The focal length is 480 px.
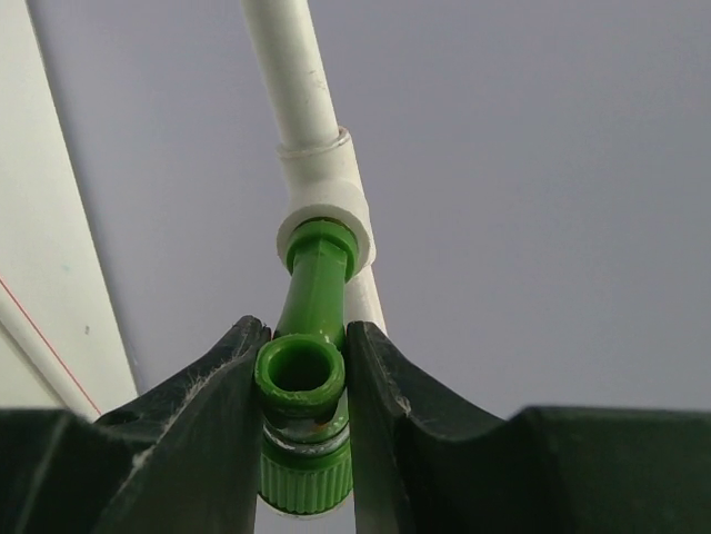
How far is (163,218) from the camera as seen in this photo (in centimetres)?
65.5

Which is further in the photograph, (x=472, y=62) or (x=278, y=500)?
(x=472, y=62)

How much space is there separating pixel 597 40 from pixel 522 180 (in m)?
0.184

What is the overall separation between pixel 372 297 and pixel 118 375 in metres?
0.543

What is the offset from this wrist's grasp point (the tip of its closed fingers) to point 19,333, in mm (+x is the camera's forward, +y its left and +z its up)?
(314, 331, -51)

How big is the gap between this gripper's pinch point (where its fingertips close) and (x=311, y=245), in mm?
37

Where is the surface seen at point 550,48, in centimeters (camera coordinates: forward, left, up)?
(60.3, -23.7, 26.7)

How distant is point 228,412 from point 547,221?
62.4 centimetres

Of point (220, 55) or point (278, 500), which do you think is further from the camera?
point (220, 55)

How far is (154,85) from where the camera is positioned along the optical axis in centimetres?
63.2

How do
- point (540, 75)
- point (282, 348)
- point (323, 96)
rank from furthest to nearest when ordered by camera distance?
point (540, 75), point (323, 96), point (282, 348)

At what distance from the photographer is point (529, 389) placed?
670mm

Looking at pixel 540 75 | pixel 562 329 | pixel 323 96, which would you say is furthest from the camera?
pixel 562 329

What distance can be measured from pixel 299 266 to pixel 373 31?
54.3 cm

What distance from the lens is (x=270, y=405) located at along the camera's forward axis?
0.352ft

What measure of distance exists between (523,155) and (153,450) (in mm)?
644

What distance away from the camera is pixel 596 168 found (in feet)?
2.034

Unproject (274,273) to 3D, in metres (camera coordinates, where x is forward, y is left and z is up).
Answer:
(0.663, 0.114, -0.009)

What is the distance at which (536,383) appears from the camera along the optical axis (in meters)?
0.668

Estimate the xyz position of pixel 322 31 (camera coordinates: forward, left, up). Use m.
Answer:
(0.616, 0.044, 0.305)

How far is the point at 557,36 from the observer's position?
0.601 m

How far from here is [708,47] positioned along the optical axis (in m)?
0.590

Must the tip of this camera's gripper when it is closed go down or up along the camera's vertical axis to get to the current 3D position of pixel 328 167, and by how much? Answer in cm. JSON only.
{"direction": "up", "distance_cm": 5.8}

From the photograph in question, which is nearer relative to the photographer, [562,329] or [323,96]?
[323,96]

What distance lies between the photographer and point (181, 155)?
0.644 metres

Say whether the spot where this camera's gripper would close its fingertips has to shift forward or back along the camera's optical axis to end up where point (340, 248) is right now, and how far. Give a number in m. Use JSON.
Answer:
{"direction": "forward", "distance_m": 0.031}

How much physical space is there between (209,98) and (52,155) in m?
0.220
